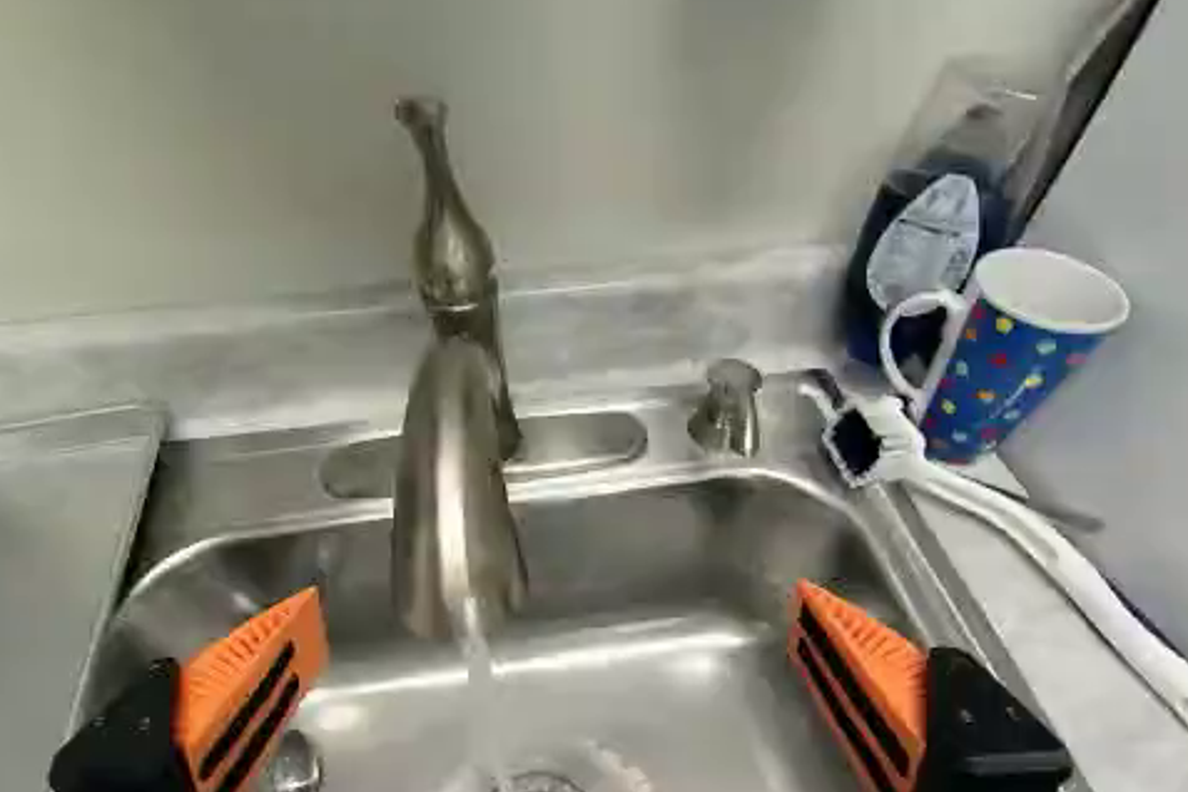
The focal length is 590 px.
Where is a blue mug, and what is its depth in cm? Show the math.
Location: (1034, 312)
Edge pixels: (972, 275), (1041, 399)
Size in the image = sqrt((1041 - 972)^2 + (399 - 275)^2) = 142 px
Actual size ≈ 9.6 cm
Distance from the camera = focal length * actual size / size in the image = 590 * 9.6 / 142 = 39.9 cm
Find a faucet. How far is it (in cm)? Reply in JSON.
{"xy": [459, 576], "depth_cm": 21.1}
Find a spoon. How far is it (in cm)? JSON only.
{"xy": [297, 768], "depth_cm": 51.1}
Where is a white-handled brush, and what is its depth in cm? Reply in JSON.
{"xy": [872, 444], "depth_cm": 43.3}
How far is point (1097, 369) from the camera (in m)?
0.393
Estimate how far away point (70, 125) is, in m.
0.353
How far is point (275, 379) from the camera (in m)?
0.487
